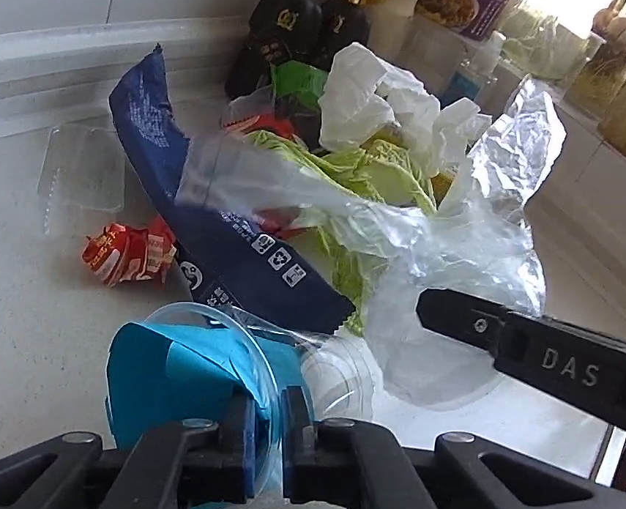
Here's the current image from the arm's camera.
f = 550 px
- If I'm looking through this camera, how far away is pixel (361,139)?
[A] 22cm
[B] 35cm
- B
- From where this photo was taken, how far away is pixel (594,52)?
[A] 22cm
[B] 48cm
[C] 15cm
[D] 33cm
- B
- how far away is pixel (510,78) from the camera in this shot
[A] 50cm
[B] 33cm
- A
